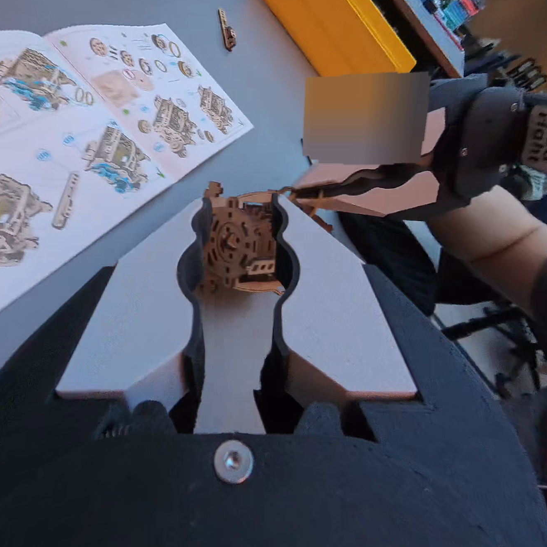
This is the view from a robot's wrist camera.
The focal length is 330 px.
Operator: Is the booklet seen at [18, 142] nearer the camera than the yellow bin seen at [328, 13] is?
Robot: yep
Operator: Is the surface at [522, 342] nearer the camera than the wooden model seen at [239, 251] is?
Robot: nope
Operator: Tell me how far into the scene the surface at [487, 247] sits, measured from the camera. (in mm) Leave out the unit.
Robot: 425
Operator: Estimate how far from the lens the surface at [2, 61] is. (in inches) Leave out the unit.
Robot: 7.0
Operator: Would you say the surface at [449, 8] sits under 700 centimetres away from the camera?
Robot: yep
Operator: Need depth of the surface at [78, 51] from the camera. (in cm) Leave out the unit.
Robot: 22.1
